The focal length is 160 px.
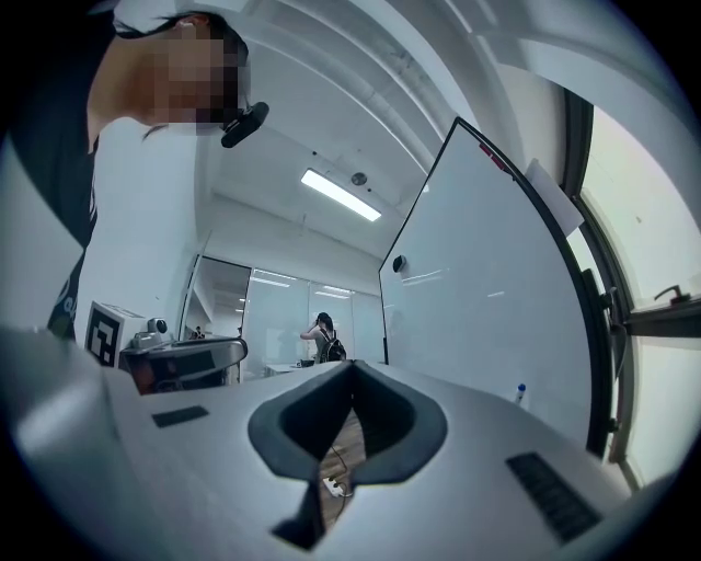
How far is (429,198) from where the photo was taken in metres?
0.607

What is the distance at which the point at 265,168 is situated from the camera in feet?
6.431

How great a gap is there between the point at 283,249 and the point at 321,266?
81.6 centimetres

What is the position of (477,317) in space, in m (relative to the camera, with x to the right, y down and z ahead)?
(0.349, 0.104, 0.391)

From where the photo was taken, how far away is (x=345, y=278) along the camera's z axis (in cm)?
355.0

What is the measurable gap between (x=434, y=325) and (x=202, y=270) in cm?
324.4

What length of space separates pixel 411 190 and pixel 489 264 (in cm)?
252.2

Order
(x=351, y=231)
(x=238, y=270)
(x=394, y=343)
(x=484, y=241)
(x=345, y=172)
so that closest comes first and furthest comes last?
(x=484, y=241) < (x=394, y=343) < (x=345, y=172) < (x=238, y=270) < (x=351, y=231)

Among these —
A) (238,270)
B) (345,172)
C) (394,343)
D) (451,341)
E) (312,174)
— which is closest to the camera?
(451,341)

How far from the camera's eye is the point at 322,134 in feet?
5.239

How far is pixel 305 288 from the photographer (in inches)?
119.49

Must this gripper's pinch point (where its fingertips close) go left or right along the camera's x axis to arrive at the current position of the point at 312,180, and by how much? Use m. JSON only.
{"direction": "left", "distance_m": 0.427}

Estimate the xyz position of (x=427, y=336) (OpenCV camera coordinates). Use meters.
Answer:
(0.323, 0.243, 0.649)

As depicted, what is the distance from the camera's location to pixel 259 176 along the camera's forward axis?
81.51 inches

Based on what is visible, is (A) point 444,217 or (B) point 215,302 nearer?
(A) point 444,217

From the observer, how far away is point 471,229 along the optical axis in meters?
0.406

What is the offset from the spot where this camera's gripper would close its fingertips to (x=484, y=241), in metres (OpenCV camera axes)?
(0.356, -0.154, 0.255)

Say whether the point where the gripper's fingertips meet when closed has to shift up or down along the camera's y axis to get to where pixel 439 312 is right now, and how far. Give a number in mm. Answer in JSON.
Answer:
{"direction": "down", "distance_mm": 71}

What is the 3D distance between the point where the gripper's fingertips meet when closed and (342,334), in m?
3.324

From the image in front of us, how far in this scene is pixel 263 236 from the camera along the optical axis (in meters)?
2.691

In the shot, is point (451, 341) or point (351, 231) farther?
point (351, 231)

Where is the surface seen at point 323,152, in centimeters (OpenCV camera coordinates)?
(-36.6, -165.4, 182.5)

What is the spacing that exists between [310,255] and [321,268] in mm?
338

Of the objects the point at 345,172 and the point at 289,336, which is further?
the point at 289,336

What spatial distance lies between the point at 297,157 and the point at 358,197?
3.423ft

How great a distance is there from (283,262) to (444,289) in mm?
2785

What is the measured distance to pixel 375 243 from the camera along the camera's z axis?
372.6 centimetres
